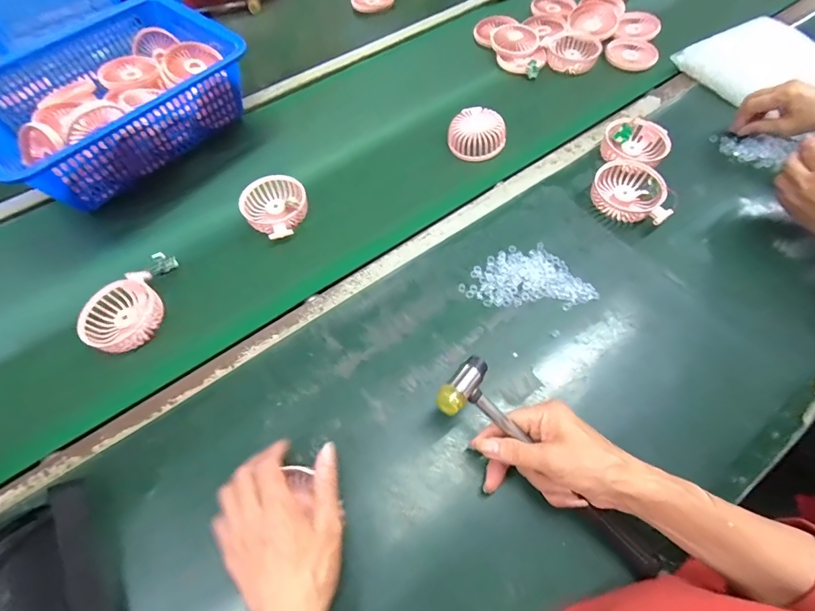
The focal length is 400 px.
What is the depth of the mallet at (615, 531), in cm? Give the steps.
Endpoints: (453, 373), (655, 576)
Physical size ≈ 25.9 cm
Apparent size = √((655 - 453)² + (576 - 373)²) = 286 px
Distance = focal length · physical size / apparent size = 400 · 25.9 / 286 = 36.2 cm
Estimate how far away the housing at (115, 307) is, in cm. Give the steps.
Endpoints: (80, 340), (159, 295)
Physical size ≈ 11.2 cm
Apparent size = √((159 - 80)² + (340 - 295)²) = 91 px
Distance = focal length · physical size / apparent size = 400 · 11.2 / 91 = 49.2 cm
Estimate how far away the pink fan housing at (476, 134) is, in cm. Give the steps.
Endpoints: (446, 135), (506, 135)
Physical size ≈ 9.3 cm
Apparent size = 506 - 446 = 60 px
Distance = focal length · physical size / apparent size = 400 · 9.3 / 60 = 62.0 cm
